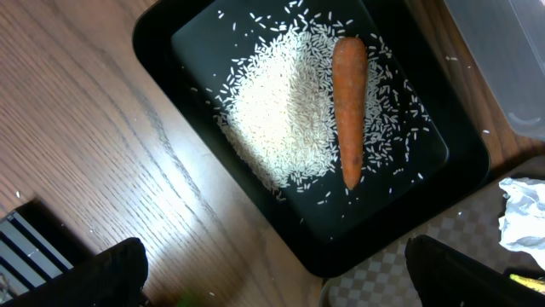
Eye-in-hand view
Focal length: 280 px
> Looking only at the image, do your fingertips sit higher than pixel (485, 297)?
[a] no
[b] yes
b
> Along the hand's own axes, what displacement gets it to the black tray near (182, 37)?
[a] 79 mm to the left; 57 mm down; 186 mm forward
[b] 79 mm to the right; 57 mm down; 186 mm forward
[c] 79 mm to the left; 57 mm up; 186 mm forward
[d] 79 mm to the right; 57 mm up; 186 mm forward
c
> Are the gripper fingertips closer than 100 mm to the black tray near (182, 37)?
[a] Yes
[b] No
b
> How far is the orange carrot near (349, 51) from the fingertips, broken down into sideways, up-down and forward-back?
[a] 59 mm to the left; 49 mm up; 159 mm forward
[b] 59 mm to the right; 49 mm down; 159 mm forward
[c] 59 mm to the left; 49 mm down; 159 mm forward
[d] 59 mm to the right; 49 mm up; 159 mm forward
d
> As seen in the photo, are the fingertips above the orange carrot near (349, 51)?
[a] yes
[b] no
b
